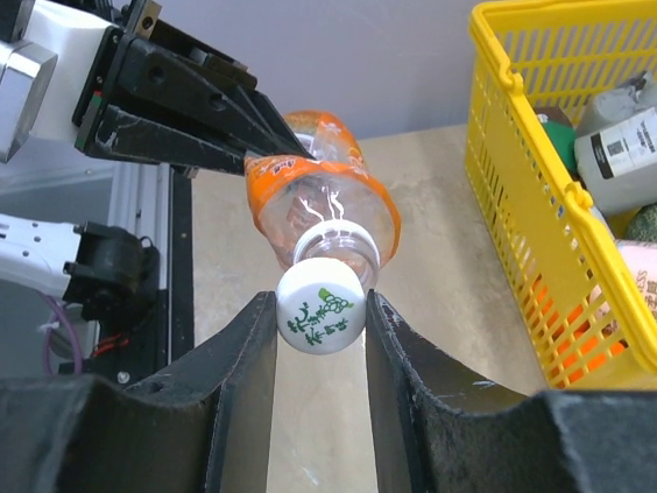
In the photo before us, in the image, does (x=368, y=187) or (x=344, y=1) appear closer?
(x=368, y=187)

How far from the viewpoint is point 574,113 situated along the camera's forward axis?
0.650 m

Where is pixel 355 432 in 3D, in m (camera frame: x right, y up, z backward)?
(0.030, -0.204, -0.499)

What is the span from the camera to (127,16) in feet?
0.681

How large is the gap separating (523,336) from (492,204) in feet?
0.559

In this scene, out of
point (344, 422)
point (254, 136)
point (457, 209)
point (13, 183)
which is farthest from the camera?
point (13, 183)

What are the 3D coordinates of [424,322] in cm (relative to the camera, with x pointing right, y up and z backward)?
(11.9, -9.4, -56.9)

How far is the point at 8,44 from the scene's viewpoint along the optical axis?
16.0 cm

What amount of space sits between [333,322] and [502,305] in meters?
0.487

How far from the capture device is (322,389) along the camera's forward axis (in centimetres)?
52.7

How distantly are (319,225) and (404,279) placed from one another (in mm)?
452

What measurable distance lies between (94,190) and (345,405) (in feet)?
1.679

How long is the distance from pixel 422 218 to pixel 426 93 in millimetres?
228

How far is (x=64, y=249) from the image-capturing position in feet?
1.479

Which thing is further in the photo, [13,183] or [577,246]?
[13,183]

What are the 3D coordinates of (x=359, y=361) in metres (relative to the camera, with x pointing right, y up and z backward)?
(0.037, -0.137, -0.543)

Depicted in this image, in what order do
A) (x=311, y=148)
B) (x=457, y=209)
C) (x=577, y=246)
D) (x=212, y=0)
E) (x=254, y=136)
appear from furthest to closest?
(x=457, y=209) → (x=212, y=0) → (x=577, y=246) → (x=311, y=148) → (x=254, y=136)

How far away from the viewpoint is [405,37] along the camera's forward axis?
0.660 metres

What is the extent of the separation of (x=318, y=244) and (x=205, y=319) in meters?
0.458

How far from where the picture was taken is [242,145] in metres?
0.243

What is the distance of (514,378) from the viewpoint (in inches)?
20.66

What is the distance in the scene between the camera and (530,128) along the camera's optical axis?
419 millimetres

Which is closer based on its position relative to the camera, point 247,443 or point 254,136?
point 247,443
